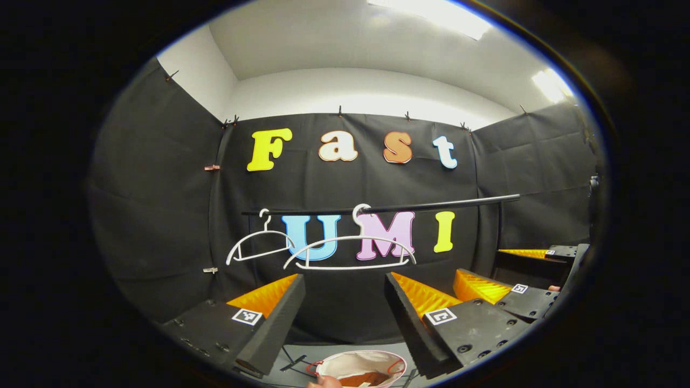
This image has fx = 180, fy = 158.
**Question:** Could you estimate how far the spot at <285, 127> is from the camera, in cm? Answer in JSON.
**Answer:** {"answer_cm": 100.4}

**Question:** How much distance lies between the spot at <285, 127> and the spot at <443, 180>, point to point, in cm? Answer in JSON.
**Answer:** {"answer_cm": 108.4}

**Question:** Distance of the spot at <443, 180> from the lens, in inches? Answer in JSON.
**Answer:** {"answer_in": 37.3}

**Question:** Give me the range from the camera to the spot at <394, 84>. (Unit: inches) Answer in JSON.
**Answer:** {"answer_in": 50.6}

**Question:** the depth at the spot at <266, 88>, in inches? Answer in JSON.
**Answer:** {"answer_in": 46.8}

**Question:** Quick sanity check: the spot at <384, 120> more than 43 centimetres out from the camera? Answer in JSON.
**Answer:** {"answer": true}

